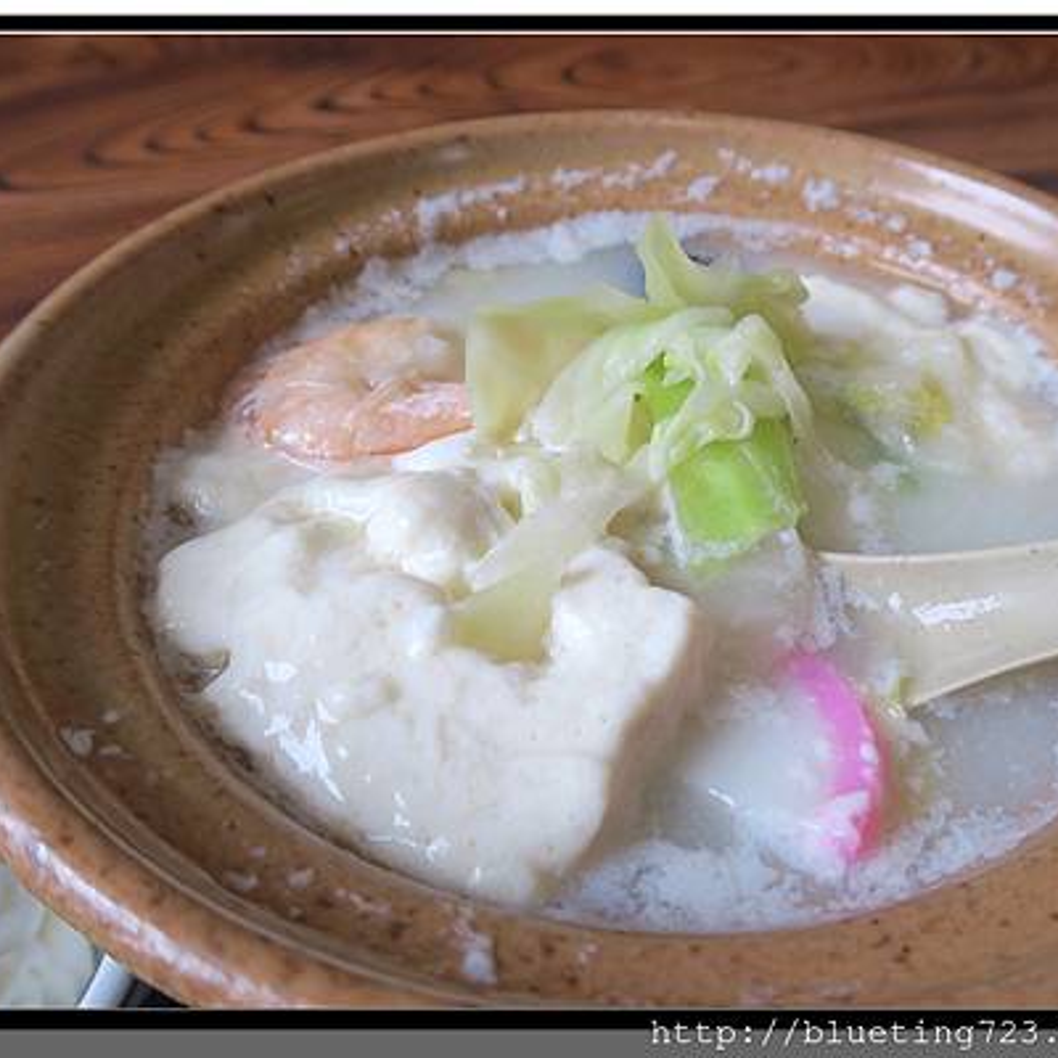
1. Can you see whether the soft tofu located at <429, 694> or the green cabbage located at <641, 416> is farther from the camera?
I think the green cabbage.
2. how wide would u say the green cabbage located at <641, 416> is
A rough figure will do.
I'd put it at 47 millimeters.
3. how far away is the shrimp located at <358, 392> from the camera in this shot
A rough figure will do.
260 millimeters or so.
